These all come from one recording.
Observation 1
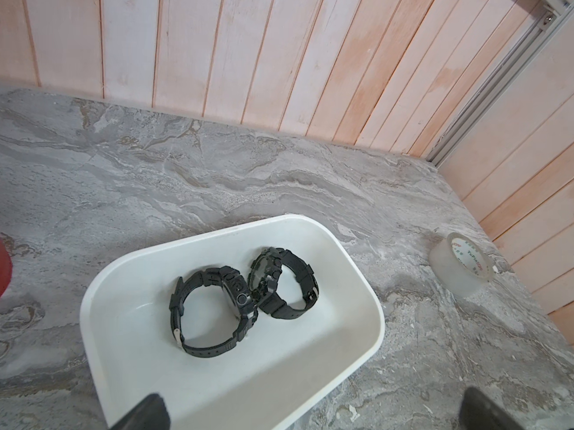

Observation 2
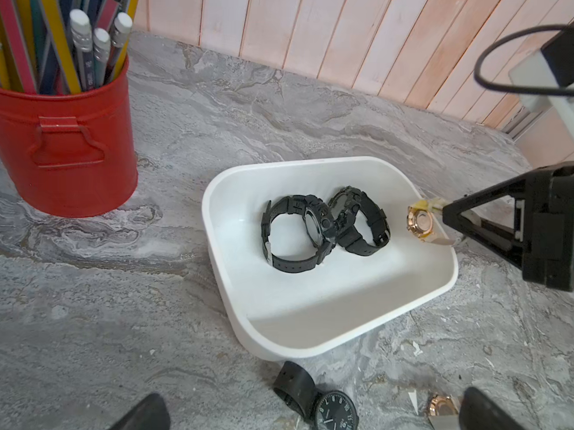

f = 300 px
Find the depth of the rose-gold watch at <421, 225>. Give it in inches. 11.5 in
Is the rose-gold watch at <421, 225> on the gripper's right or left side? right
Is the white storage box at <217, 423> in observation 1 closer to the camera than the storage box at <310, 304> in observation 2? yes
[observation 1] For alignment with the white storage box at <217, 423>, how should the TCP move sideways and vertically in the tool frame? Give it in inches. 3.0 in left, 5.8 in down
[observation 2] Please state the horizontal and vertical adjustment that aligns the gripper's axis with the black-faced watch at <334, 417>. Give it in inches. 0.6 in right, 5.7 in down
